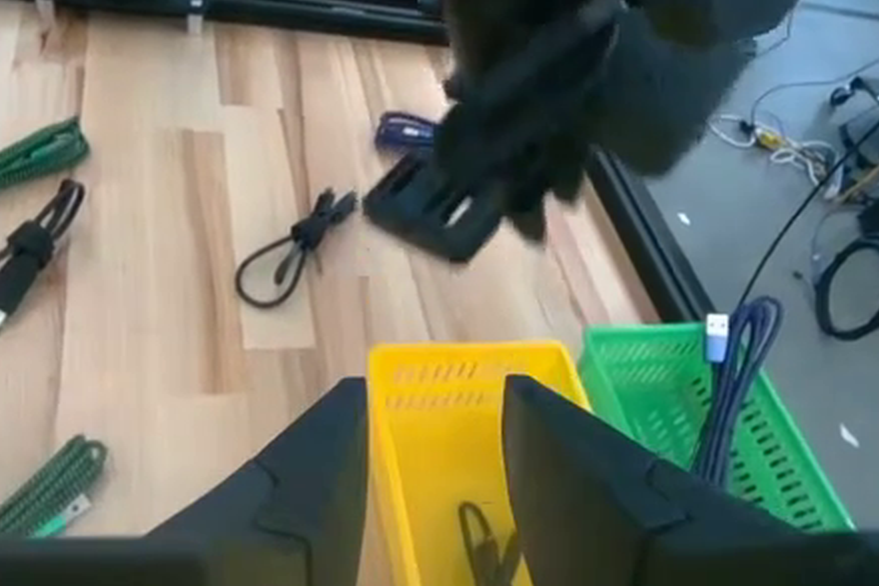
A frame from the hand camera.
Query: Is the green basket at (646, 369) located left or right of the gripper in the camera view?
Result: right
Query: Moving 30 cm along the pointing direction, do the gripper's fingertips undershoot the yellow basket at (436, 385)? (yes/no)
Result: no
Query: So in this shot, is the green basket at (646, 369) right or left of the yellow basket at (436, 385)?
Result: right
Query: Looking at this image, if the gripper moves 10 cm forward, will the fingertips stop short of the green basket at (646, 369)? (yes/no)
Result: yes
